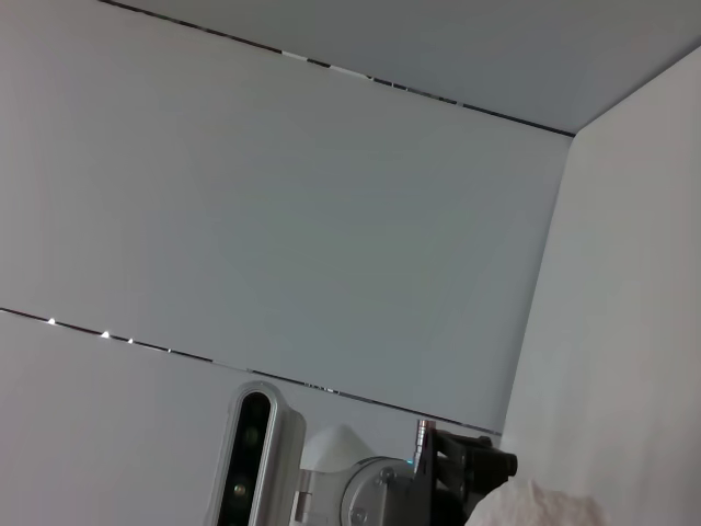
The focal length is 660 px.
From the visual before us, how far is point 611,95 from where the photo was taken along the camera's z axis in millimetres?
746

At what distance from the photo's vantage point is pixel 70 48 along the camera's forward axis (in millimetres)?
821

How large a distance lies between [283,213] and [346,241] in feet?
0.29

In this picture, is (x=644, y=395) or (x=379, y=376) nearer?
(x=644, y=395)

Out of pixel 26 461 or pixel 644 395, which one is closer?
pixel 644 395

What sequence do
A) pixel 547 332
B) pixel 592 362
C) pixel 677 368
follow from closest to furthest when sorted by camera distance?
1. pixel 677 368
2. pixel 592 362
3. pixel 547 332

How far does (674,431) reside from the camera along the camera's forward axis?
490 mm

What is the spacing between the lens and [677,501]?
464mm

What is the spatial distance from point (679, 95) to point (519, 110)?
0.798 ft

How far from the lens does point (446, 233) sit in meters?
0.85

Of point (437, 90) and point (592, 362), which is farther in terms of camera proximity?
point (437, 90)

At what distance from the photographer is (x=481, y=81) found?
2.581 ft

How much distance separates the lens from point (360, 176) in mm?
848

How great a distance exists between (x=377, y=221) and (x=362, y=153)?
0.293 ft

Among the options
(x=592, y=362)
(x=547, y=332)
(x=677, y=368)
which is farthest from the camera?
(x=547, y=332)

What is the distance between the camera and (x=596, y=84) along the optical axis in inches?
28.68

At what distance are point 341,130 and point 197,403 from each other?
1.261ft

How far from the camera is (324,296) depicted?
2.745 feet

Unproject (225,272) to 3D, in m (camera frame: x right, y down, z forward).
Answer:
(-0.165, 0.010, 0.826)

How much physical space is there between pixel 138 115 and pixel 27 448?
421 mm

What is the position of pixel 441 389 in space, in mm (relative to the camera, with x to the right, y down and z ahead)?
(107, 159, 847)

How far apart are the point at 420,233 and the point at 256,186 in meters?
0.22

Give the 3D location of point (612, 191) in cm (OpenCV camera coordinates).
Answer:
(27.0, -7.8, 70.8)
